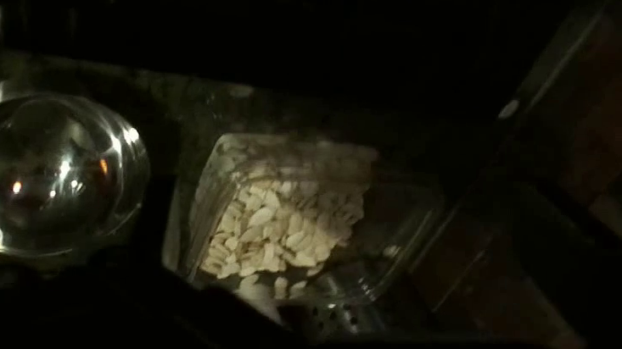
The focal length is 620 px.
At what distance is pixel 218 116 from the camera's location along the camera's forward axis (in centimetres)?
42.4

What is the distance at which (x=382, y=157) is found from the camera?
521 mm

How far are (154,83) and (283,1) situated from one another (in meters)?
0.096

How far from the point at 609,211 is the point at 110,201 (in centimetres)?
36.0

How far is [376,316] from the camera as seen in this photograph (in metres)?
0.582

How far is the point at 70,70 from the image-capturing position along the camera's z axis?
0.355 metres

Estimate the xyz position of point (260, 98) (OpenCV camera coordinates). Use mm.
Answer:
(-35, -53, 427)

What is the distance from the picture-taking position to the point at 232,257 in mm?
500

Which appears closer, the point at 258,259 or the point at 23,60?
the point at 23,60

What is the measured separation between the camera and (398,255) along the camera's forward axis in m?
0.621

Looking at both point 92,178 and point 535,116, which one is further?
point 535,116

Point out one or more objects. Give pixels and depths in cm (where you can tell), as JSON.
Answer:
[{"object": "clear container", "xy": [400, 228]}, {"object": "shiny metal bowl", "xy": [42, 177], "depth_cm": 38.5}]

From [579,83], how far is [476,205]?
0.140 m

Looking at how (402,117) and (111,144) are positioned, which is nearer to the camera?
(111,144)

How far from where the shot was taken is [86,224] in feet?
1.331

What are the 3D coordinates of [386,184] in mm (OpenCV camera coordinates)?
(62, 8, 543)

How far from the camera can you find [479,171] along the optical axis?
0.582 metres

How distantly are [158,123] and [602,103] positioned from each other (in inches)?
13.09
